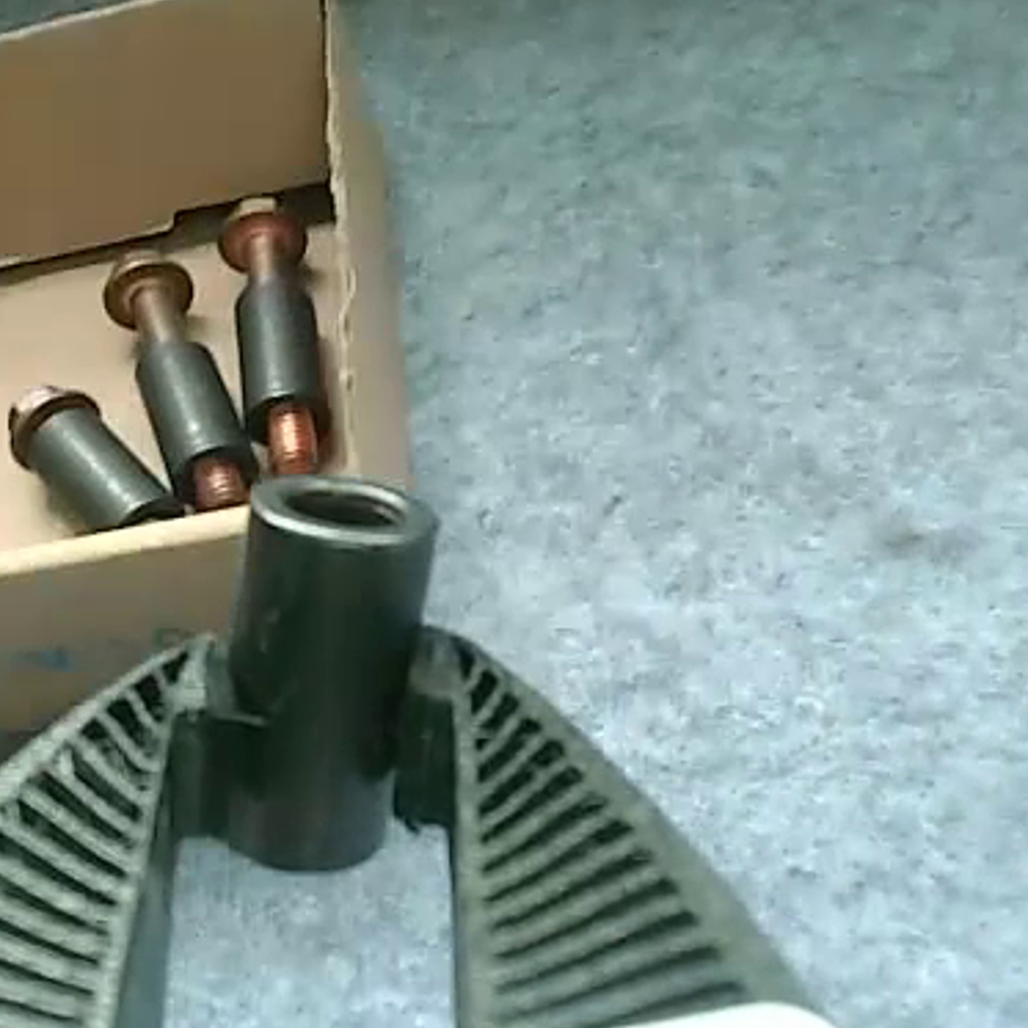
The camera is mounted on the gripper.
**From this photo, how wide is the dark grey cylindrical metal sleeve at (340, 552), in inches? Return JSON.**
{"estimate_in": 0.7}

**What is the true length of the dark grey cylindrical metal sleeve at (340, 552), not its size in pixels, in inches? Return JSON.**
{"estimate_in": 1.5}

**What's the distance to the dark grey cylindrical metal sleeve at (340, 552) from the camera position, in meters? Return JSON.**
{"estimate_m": 0.108}

